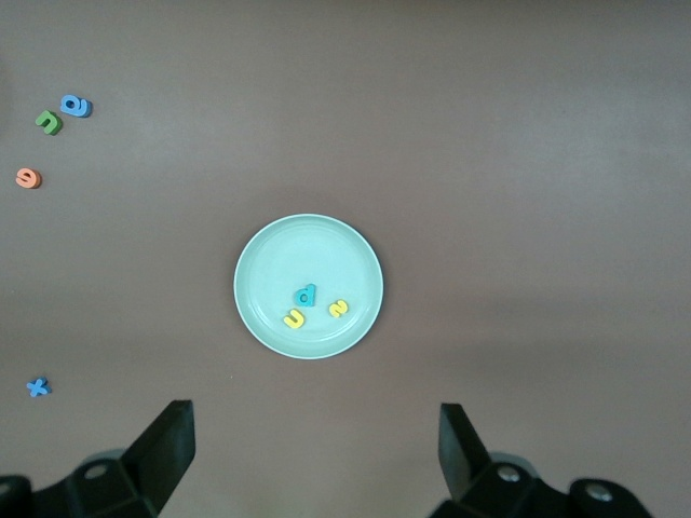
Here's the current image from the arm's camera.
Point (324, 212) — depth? 565 mm.
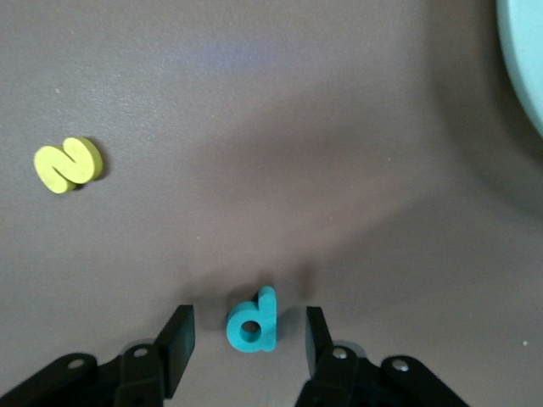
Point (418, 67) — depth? 138 mm.
